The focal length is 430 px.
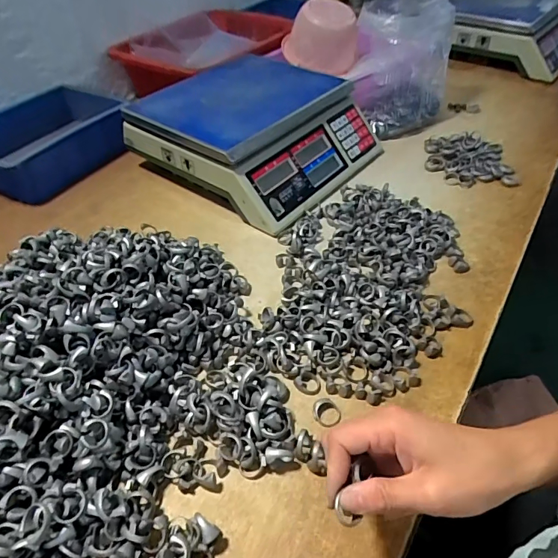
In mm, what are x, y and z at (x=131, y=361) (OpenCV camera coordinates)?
(-129, 72, 381)

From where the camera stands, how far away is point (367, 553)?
1.035 ft

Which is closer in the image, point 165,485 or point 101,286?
point 165,485

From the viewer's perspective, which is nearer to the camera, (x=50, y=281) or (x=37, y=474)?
(x=37, y=474)

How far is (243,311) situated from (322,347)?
104 mm

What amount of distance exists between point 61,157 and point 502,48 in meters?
0.882

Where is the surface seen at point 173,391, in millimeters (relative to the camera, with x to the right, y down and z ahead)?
(-94, 101, 390)

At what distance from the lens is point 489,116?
79.0 centimetres

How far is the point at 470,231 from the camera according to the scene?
0.575m

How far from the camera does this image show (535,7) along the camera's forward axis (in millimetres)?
948

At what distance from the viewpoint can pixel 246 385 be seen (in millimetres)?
384

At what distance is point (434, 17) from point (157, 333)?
0.705 meters

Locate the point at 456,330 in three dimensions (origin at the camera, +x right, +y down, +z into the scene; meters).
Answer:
(0.187, 0.055, 0.457)

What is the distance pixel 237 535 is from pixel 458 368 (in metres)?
0.253

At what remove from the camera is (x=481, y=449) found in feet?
0.815

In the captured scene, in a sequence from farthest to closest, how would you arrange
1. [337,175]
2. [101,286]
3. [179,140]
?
[337,175]
[179,140]
[101,286]

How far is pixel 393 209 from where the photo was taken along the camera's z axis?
0.597 m

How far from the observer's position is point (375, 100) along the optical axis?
0.765 metres

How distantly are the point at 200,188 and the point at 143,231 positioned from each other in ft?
0.352

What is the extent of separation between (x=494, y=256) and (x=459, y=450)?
0.358m

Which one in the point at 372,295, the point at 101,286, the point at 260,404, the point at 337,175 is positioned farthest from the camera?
the point at 337,175

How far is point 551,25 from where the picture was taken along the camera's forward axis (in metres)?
0.958

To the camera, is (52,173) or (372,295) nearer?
(372,295)
